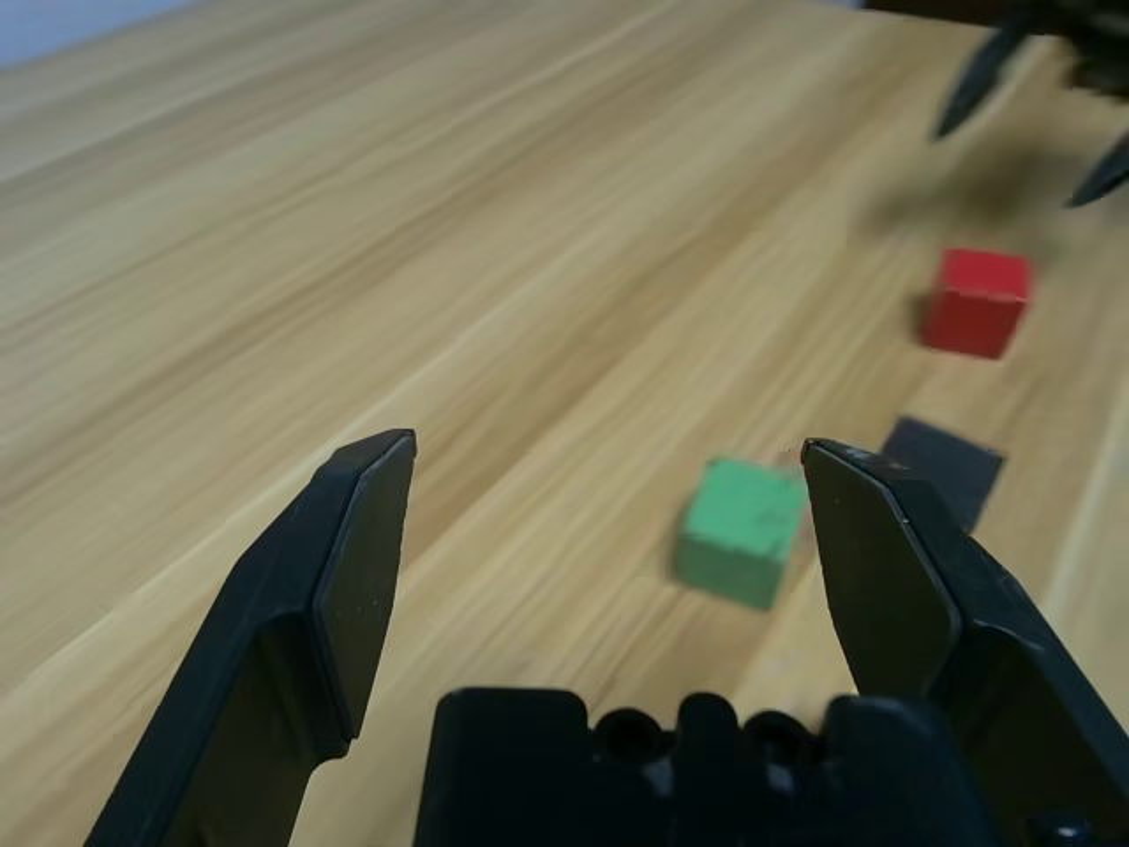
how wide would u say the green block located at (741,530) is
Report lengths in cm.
4.0
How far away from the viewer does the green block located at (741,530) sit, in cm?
25.1
